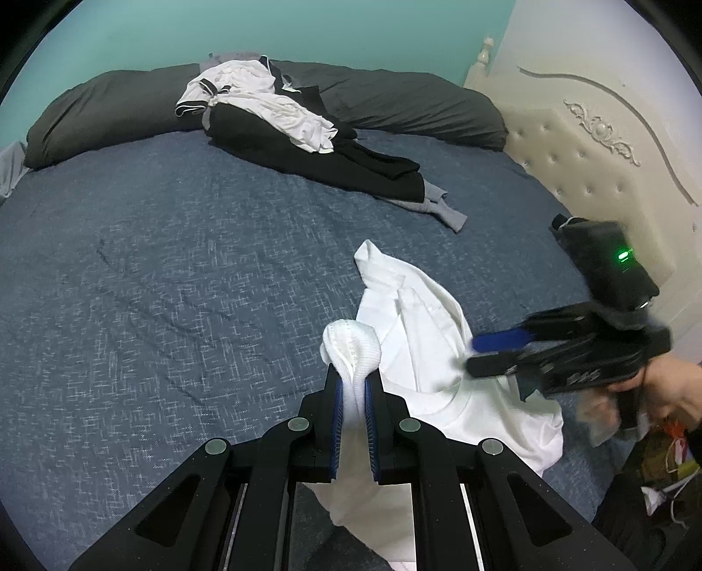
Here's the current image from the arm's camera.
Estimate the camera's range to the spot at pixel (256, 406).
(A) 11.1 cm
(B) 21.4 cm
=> B
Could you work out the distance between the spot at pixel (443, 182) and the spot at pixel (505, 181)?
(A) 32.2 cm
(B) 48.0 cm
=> A
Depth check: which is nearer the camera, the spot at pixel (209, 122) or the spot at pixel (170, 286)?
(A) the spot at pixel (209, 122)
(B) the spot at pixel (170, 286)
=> B
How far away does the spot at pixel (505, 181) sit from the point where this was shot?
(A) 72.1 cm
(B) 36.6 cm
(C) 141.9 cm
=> A
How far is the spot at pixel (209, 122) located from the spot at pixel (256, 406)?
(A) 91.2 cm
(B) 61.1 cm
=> B
